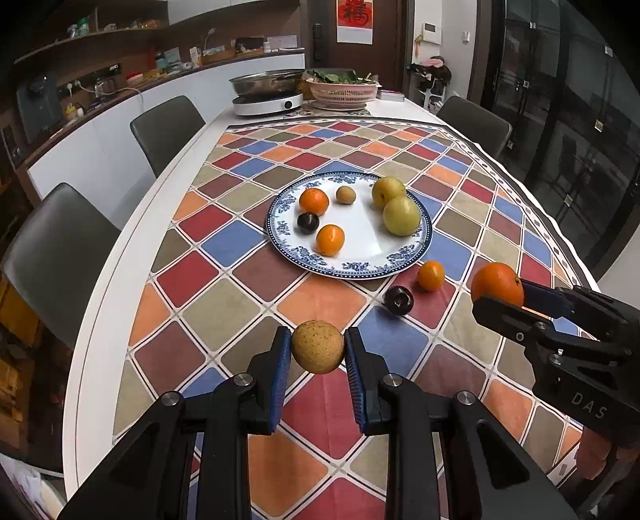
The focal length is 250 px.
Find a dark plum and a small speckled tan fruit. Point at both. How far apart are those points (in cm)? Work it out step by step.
Dark plum: pixel (399, 300), depth ≈ 22.1 cm
Small speckled tan fruit: pixel (317, 346), depth ≈ 10.5 cm
Offset in the image plane ≈ 7.6 cm
Depth offset = 22.1 - 10.5 = 11.6 cm
Total distance = sqrt(offset in the image plane^2 + depth offset^2) = sqrt(7.6^2 + 11.6^2) = 13.9 cm
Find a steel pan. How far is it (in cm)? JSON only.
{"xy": [267, 86], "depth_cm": 59.9}
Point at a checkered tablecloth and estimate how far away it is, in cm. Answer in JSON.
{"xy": [320, 303], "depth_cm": 24.7}
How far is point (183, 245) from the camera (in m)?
0.308
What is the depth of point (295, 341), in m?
0.109
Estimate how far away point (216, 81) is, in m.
1.338
